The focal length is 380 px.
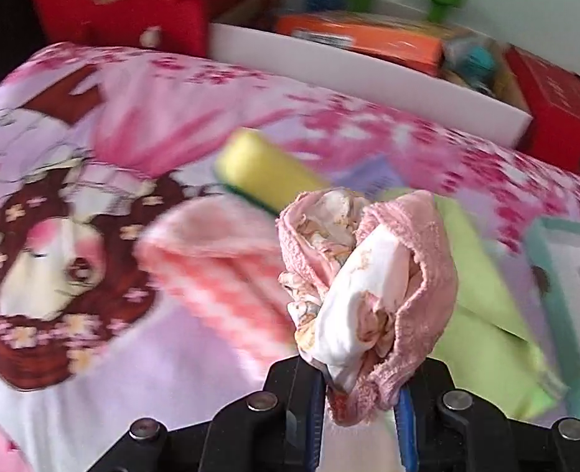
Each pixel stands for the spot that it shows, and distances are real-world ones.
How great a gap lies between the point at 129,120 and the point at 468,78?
503mm

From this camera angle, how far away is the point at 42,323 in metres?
0.201

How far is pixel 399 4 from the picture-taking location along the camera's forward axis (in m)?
0.594

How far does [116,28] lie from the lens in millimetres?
432

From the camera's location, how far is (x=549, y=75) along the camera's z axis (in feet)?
1.609

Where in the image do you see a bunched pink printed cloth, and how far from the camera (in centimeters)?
[368,289], 8.5 centimeters

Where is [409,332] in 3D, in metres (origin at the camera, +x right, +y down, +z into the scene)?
(0.027, 0.022, 0.082)

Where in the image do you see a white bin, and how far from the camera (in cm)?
(374, 82), 41.2 cm

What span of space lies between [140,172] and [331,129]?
0.587 ft

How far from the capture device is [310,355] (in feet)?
0.303

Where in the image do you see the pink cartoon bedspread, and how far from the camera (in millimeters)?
(44, 238), 237 millimeters

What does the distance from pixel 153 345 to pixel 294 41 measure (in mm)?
359

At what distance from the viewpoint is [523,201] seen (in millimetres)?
330

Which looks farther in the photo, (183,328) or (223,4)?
(223,4)

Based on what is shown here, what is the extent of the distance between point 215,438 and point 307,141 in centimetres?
30.0

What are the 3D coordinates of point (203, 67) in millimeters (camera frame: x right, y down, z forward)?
(-106, -192, 405)

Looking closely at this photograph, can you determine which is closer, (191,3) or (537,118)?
(191,3)

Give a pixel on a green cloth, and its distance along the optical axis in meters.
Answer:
[486,301], 0.196 meters

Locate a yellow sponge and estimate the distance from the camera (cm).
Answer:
(268, 169), 19.6 cm

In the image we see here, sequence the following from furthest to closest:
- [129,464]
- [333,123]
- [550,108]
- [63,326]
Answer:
[550,108] > [333,123] > [63,326] > [129,464]

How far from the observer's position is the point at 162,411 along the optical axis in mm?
182

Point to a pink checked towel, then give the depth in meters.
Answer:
(224, 275), 0.211 meters

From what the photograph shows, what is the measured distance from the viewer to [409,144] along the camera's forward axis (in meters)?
0.359
